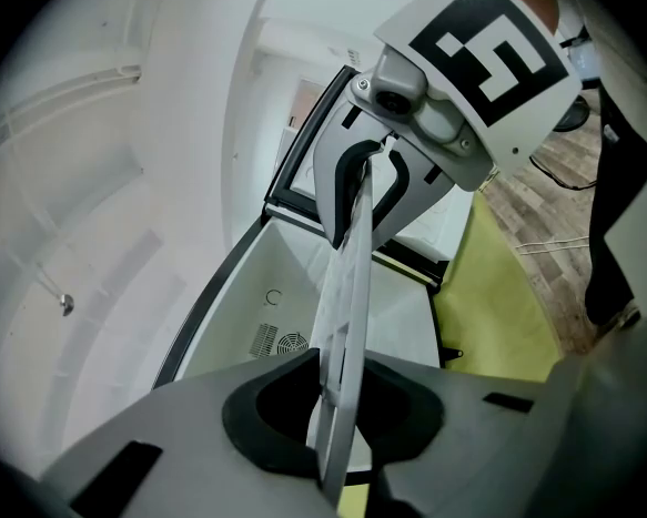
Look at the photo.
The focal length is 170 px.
In this picture, how far from the camera is the spot at pixel (188, 275) in m?
=> 2.926 m
For this image, determine the depth of the spot at pixel (228, 323). I need it in m.
=> 0.257 m
Is distance camera to the spot at pixel (252, 314) smaller than 0.2 m? (Y/N)
=> N
Is the spot at pixel (273, 266) further back in the scene than the spot at pixel (452, 353)? (Y/N)
=> Y
